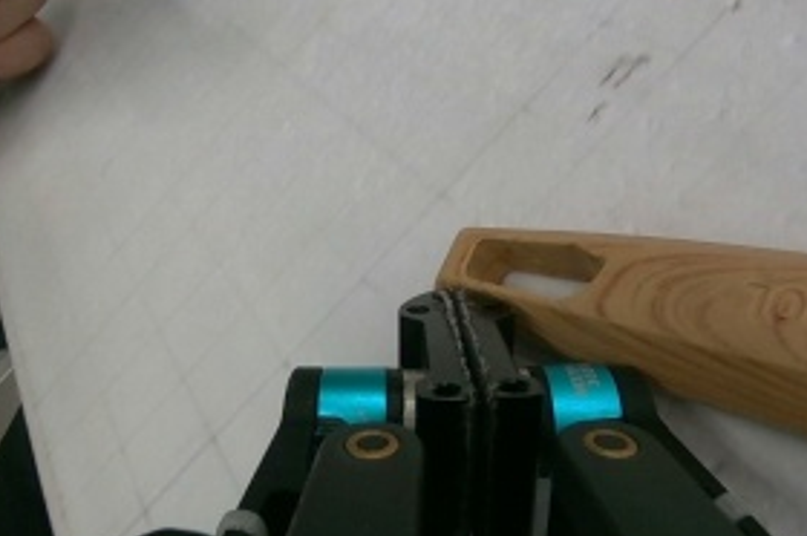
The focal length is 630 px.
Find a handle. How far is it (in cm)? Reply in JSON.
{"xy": [753, 332], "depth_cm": 8.3}
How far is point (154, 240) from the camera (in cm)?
17.8
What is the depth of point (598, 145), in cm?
11.4
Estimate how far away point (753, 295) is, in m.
0.084
